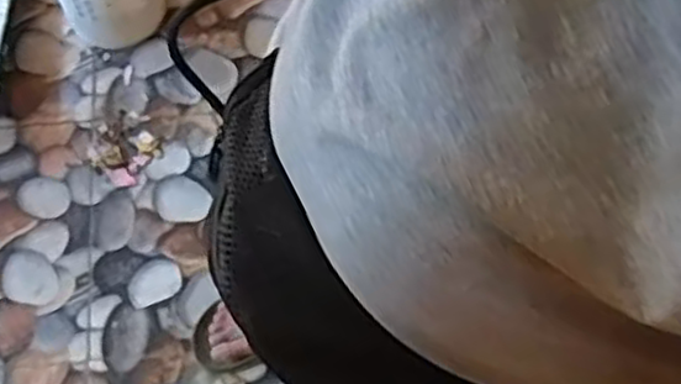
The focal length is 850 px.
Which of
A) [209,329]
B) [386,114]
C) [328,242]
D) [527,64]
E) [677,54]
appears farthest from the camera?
[209,329]

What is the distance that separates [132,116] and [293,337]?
1.115m

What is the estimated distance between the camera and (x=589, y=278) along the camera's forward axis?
0.289 m

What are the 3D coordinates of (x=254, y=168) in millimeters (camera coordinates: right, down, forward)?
(-42, -11, 415)

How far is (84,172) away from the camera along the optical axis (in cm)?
141.9

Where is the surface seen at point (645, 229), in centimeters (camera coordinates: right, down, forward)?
(9.5, 1.1, 27.3)

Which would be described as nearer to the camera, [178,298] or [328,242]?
[328,242]

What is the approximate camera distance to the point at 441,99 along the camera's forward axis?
307mm

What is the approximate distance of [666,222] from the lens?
0.264 metres

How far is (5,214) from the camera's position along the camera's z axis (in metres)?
1.401

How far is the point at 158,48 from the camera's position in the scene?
5.006 feet

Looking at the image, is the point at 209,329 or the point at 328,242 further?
the point at 209,329

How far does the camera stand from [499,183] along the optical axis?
0.299 metres

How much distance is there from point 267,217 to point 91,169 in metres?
1.093

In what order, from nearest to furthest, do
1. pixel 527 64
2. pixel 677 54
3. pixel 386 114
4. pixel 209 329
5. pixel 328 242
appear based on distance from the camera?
1. pixel 677 54
2. pixel 527 64
3. pixel 386 114
4. pixel 328 242
5. pixel 209 329

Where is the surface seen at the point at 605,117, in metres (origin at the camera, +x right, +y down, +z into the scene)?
(0.084, -0.024, 0.276)

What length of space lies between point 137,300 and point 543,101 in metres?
1.155

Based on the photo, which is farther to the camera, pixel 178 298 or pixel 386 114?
pixel 178 298

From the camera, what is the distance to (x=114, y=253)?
1376 millimetres

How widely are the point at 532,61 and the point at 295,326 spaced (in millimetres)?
179

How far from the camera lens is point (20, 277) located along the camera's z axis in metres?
1.360

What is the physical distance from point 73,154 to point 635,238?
1281 millimetres

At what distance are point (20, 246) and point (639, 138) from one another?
50.30 inches
